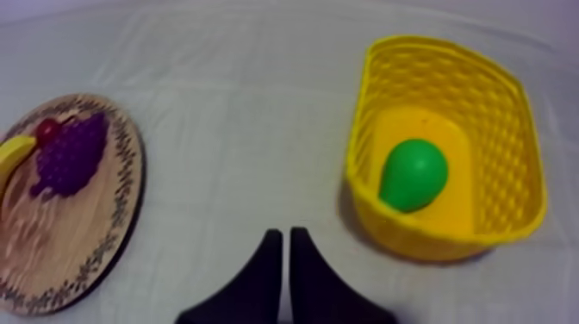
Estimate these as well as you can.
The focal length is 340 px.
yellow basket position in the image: <508, 129>
